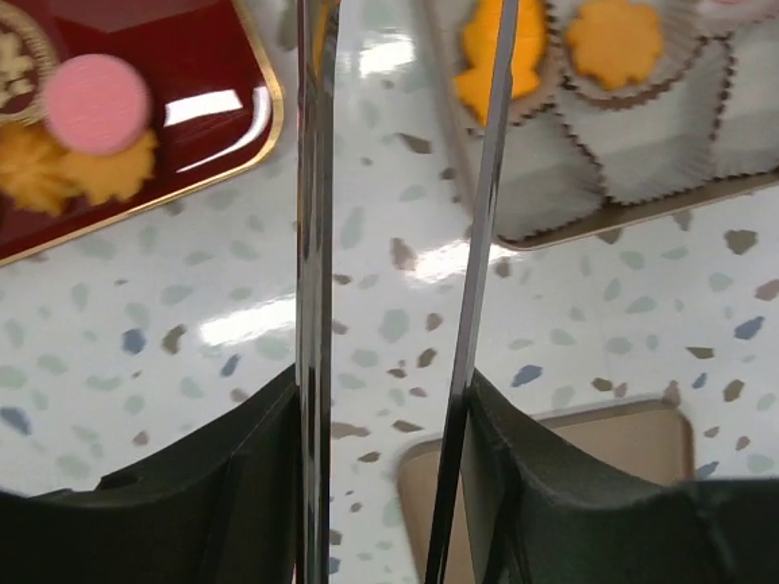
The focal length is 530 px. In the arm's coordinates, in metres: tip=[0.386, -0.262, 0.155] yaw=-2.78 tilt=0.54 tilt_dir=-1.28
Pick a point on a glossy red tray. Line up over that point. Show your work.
Glossy red tray: pixel (169, 14)
Going straight down, the gripper lands at: (382, 251)
Error right in the picture ~ -0.095 m
Error up in the picture ~ 0.113 m
Picture right, in the arm's axes = (cos(yaw), sin(yaw)) = (cos(-2.78), sin(-2.78)) = (-0.935, -0.354)
Picture up, in the arm's axes = (-sin(yaw), cos(yaw)) = (0.354, -0.935)
Move = error right * picture right + error up * picture up = -0.095 * (-0.935, -0.354) + 0.113 * (0.354, -0.935) = (0.129, -0.072) m
Target = tip + move = (0.386, -0.262) + (0.129, -0.072) = (0.515, -0.334) m
Distance to move = sqrt(0.129**2 + (-0.072)**2) = 0.148 m
Already lined up (within 0.02 m)? 0.148 >= 0.02, so no
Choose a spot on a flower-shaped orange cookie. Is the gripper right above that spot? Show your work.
Flower-shaped orange cookie: pixel (616, 37)
Going straight down, the gripper lands at: (382, 251)
Error right in the picture ~ 0.106 m
Error up in the picture ~ 0.104 m
Picture right, in the arm's axes = (cos(yaw), sin(yaw)) = (cos(-2.78), sin(-2.78)) = (-0.935, -0.354)
Picture up, in the arm's axes = (-sin(yaw), cos(yaw)) = (0.354, -0.935)
Move = error right * picture right + error up * picture up = 0.106 * (-0.935, -0.354) + 0.104 * (0.354, -0.935) = (-0.062, -0.135) m
Target = tip + move = (0.386, -0.262) + (-0.062, -0.135) = (0.324, -0.397) m
Distance to move = sqrt((-0.062)**2 + (-0.135)**2) = 0.149 m
Lined up (within 0.02 m)? 0.149 >= 0.02, so no
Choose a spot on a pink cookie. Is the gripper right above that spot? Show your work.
Pink cookie: pixel (97, 97)
Going straight down, the gripper lands at: (382, 251)
Error right in the picture ~ -0.125 m
Error up in the picture ~ 0.076 m
Picture right, in the arm's axes = (cos(yaw), sin(yaw)) = (cos(-2.78), sin(-2.78)) = (-0.935, -0.354)
Picture up, in the arm's axes = (-sin(yaw), cos(yaw)) = (0.354, -0.935)
Move = error right * picture right + error up * picture up = -0.125 * (-0.935, -0.354) + 0.076 * (0.354, -0.935) = (0.144, -0.027) m
Target = tip + move = (0.386, -0.262) + (0.144, -0.027) = (0.530, -0.289) m
Distance to move = sqrt(0.144**2 + (-0.027)**2) = 0.147 m
Lined up (within 0.02 m)? 0.147 >= 0.02, so no
